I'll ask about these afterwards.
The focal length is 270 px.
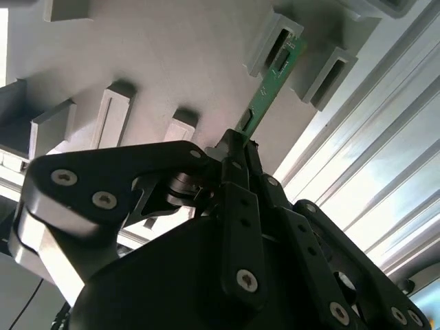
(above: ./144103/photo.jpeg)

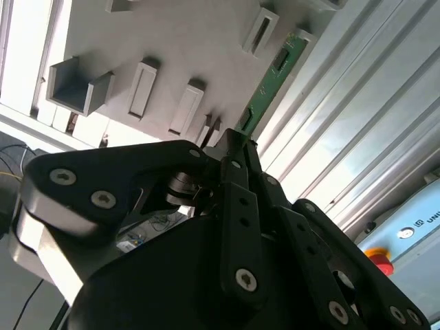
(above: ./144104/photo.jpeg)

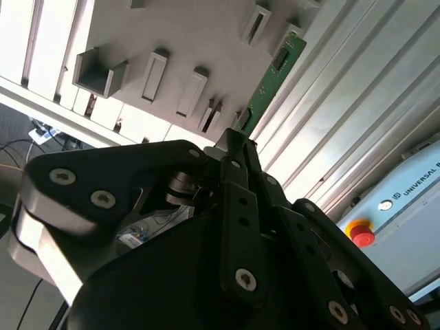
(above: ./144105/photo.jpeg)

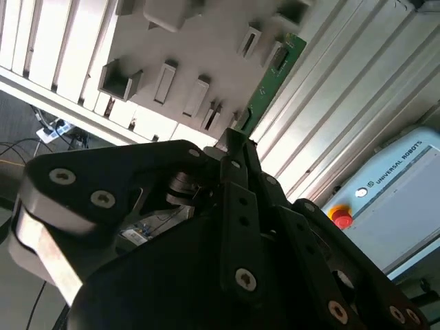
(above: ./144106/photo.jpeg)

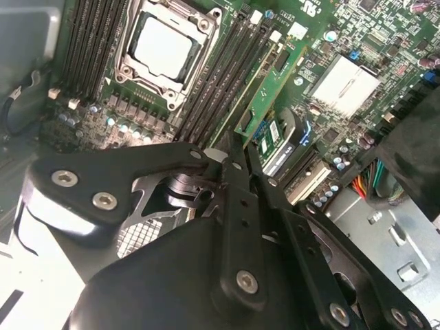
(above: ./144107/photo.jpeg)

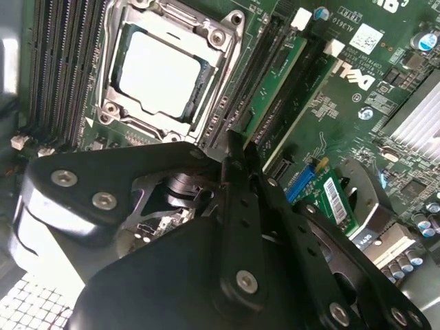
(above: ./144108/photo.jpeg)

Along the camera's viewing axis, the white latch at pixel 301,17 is 12.8 centimetres out.
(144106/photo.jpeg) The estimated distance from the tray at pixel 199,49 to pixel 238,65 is 5.4 centimetres.
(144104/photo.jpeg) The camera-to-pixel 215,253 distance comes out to 7.5 centimetres.
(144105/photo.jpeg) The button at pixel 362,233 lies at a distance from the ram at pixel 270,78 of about 28.3 centimetres.
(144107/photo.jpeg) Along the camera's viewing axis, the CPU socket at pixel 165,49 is 24.0 centimetres out.
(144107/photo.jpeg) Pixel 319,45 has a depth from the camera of 23.5 centimetres.
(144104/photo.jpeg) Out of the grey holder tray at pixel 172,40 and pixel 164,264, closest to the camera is pixel 164,264.
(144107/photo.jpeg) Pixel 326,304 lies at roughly 6.8 centimetres from the camera.
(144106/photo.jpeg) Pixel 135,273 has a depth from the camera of 6.2 centimetres.
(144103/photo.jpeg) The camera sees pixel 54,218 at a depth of 6.9 centimetres.
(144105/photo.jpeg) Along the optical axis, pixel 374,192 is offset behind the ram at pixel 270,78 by 18.5 centimetres.
